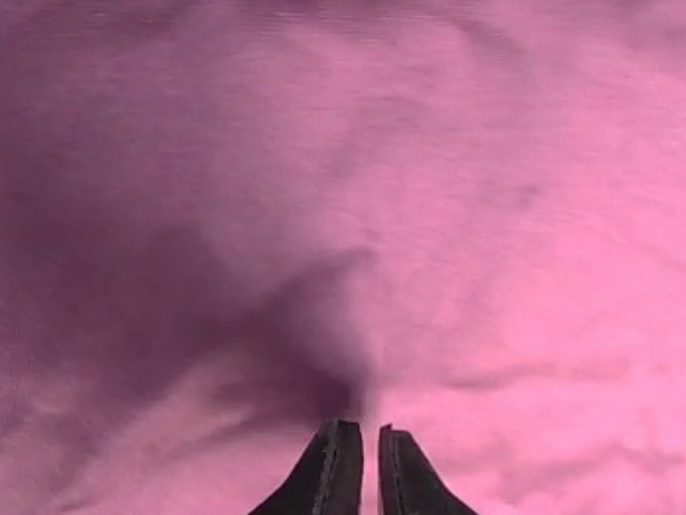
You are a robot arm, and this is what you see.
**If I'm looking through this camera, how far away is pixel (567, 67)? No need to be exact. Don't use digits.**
one hundred thirty-eight millimetres

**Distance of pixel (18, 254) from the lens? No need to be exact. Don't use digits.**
one hundred seven millimetres

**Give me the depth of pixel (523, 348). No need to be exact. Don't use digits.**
one hundred sixty-six millimetres

